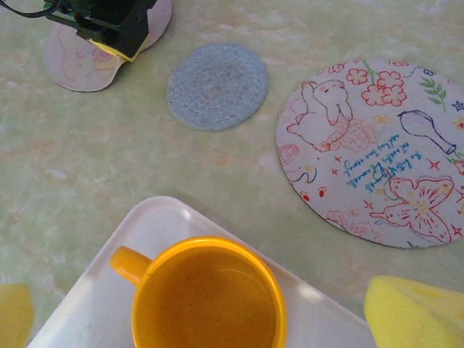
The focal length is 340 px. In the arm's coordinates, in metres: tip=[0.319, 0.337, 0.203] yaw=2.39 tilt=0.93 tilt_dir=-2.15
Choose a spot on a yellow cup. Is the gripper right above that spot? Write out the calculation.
Yellow cup: pixel (209, 308)
Spot straight below the gripper: (251, 322)
Offset right in the picture ≈ -0.031 m
Offset up in the picture ≈ 0.011 m
Picture right, in the arm's axes = (cos(yaw), sin(yaw)) = (cos(2.39), sin(2.39)) = (-0.731, 0.683)
Picture up, in the arm's axes = (-sin(yaw), cos(yaw)) = (-0.683, -0.731)
Move = offset right × picture right + offset up × picture up = -0.031 × (-0.731, 0.683) + 0.011 × (-0.683, -0.731) = (0.015, -0.029) m
New position = tip + move = (0.319, 0.337) + (0.015, -0.029) = (0.334, 0.308) m
Distance to move = √(0.015² + (-0.029)²) = 0.033 m
Lined up (within 0.02 m)? 0.033 ≥ 0.02, so no
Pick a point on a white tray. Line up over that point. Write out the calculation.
White tray: pixel (88, 330)
Spot straight below the gripper: (251, 322)
Offset right in the picture ≈ -0.135 m
Offset up in the picture ≈ -0.003 m
Picture right, in the arm's axes = (cos(yaw), sin(yaw)) = (cos(2.39), sin(2.39)) = (-0.731, 0.683)
Picture up, in the arm's axes = (-sin(yaw), cos(yaw)) = (-0.683, -0.731)
Move = offset right × picture right + offset up × picture up = -0.135 × (-0.731, 0.683) + (-0.003) × (-0.683, -0.731) = (0.101, -0.090) m
New position = tip + move = (0.319, 0.337) + (0.101, -0.090) = (0.420, 0.247) m
Distance to move = √(0.101² + (-0.090)²) = 0.135 m
Already lined up (within 0.02 m)? 0.135 ≥ 0.02, so no
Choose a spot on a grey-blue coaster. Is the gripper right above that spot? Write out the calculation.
Grey-blue coaster: pixel (217, 87)
Spot straight below the gripper: (251, 322)
Offset right in the picture ≈ -0.014 m
Offset up in the picture ≈ 0.221 m
Picture right, in the arm's axes = (cos(yaw), sin(yaw)) = (cos(2.39), sin(2.39)) = (-0.731, 0.683)
Picture up, in the arm's axes = (-sin(yaw), cos(yaw)) = (-0.683, -0.731)
Move = offset right × picture right + offset up × picture up = -0.014 × (-0.731, 0.683) + 0.221 × (-0.683, -0.731) = (-0.141, -0.171) m
New position = tip + move = (0.319, 0.337) + (-0.141, -0.171) = (0.178, 0.166) m
Distance to move = √((-0.141)² + (-0.171)²) = 0.222 m
Lined up (within 0.02 m)? 0.222 ≥ 0.02, so no
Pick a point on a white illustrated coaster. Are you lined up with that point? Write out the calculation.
White illustrated coaster: pixel (371, 132)
Spot straight below the gripper: (251, 322)
Offset right in the picture ≈ 0.118 m
Offset up in the picture ≈ 0.149 m
Picture right, in the arm's axes = (cos(yaw), sin(yaw)) = (cos(2.39), sin(2.39)) = (-0.731, 0.683)
Picture up, in the arm's axes = (-sin(yaw), cos(yaw)) = (-0.683, -0.731)
Move = offset right × picture right + offset up × picture up = 0.118 × (-0.731, 0.683) + 0.149 × (-0.683, -0.731) = (-0.188, -0.028) m
New position = tip + move = (0.319, 0.337) + (-0.188, -0.028) = (0.131, 0.309) m
Distance to move = √((-0.188)² + (-0.028)²) = 0.190 m
Lined up (within 0.02 m)? 0.190 ≥ 0.02, so no
